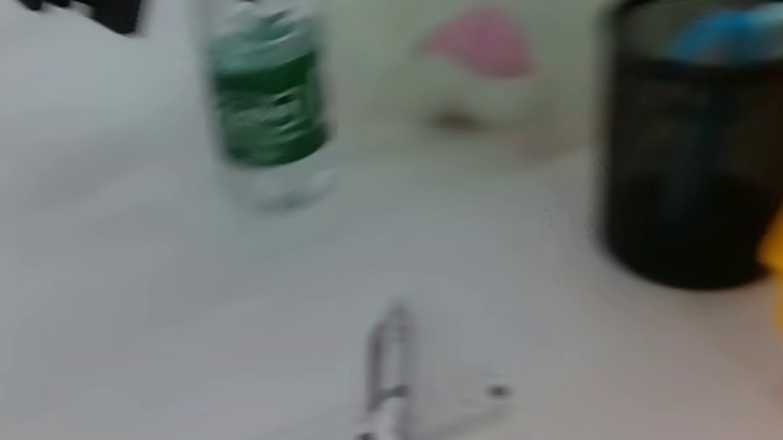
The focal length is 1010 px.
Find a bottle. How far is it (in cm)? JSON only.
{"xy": [263, 42], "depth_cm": 46.0}
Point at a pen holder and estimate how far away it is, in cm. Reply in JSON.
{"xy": [703, 138], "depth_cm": 38.0}
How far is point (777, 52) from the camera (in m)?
0.369
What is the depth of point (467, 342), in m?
0.408
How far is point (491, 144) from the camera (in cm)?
53.2
